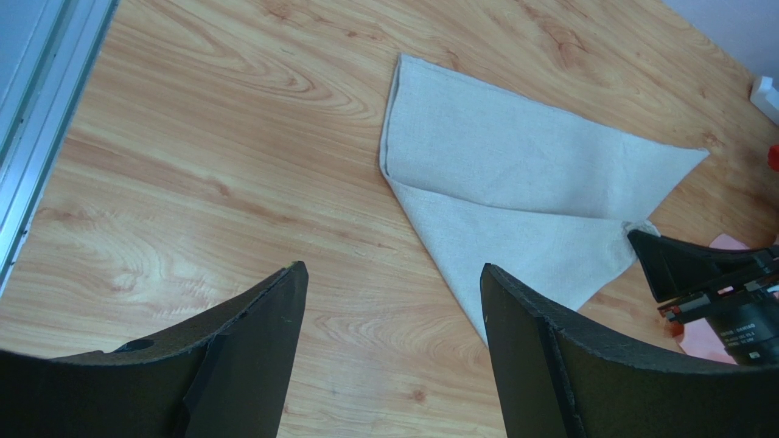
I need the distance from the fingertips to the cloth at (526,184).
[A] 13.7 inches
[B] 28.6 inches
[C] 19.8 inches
A
